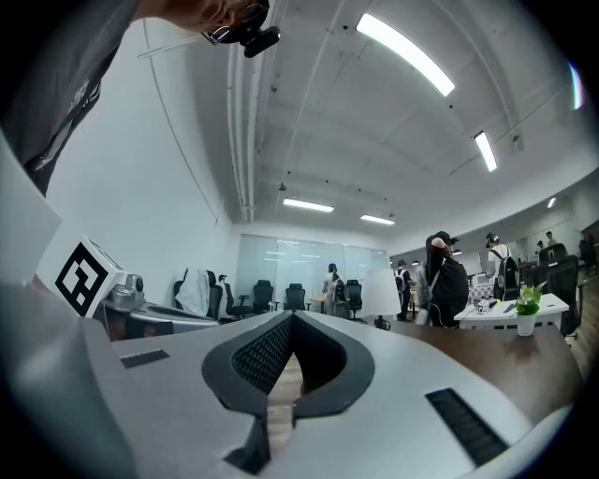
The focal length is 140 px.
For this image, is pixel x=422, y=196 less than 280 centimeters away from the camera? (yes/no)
no
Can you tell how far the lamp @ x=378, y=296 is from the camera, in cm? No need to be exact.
46
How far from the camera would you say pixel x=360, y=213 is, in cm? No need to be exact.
475
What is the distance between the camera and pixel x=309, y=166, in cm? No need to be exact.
316
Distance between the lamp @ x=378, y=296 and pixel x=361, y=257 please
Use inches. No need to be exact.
177
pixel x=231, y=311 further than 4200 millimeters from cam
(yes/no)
no
